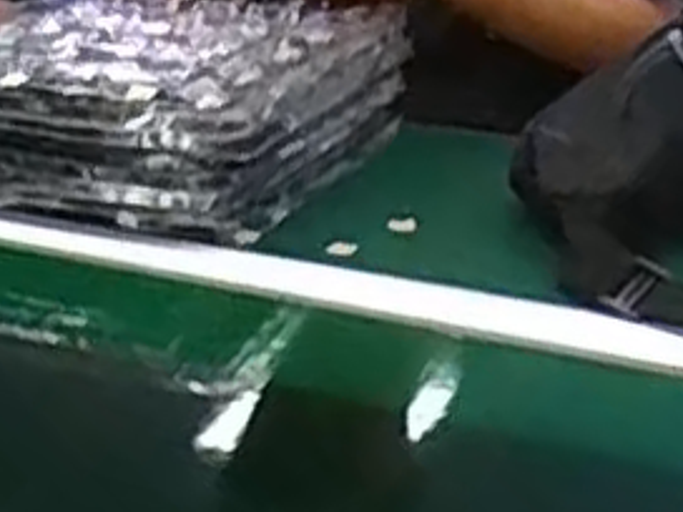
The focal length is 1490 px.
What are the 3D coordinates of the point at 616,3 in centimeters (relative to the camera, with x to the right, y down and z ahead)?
(22.0, -20.3, 122.8)

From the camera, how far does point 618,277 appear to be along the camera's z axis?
0.858m

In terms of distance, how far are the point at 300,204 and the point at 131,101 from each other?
13.4 centimetres

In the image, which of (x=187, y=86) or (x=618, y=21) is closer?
(x=187, y=86)

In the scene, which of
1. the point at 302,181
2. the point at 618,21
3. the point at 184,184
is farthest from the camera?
the point at 618,21

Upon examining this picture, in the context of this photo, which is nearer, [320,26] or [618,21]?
[320,26]

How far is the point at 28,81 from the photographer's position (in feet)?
3.136

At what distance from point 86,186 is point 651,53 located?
0.360 metres

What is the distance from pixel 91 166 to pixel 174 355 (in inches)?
5.63

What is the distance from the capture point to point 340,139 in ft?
3.417

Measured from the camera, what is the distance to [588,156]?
0.876 meters

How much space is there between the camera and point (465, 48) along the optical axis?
4.393 ft

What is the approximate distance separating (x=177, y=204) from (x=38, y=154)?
104 millimetres

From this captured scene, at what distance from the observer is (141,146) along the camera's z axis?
92.4 centimetres

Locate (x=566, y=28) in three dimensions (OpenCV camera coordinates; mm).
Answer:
(181, -183, 1227)

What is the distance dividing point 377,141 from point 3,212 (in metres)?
0.283

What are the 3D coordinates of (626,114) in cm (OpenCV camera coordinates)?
(16.4, -8.2, 88.1)

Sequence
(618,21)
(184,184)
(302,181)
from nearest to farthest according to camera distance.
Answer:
1. (184,184)
2. (302,181)
3. (618,21)

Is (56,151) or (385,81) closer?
(56,151)

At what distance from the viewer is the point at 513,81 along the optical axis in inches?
52.93

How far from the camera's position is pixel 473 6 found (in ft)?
3.980

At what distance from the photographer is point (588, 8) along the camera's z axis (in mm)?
1223

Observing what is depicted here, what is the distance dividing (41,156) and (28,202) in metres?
0.041
